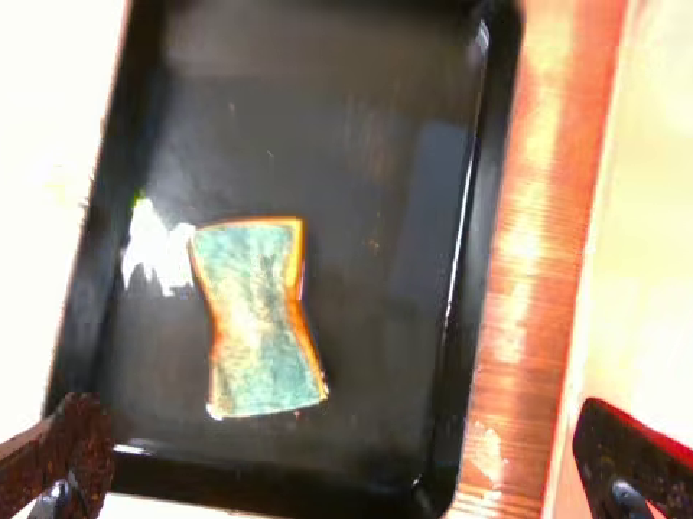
Using depth, how far is the spot at (19, 488) from the black tray at (312, 117)? Report lengths in centimeters. Number only. 22.2
how far is the sponge at (259, 317) from the spot at (247, 26) in real life
Report lengths in centimeters. Number only. 16.1
Compute the depth of the spot at (547, 35) in camera coordinates. Report lengths in centimeters. Number only. 27.1
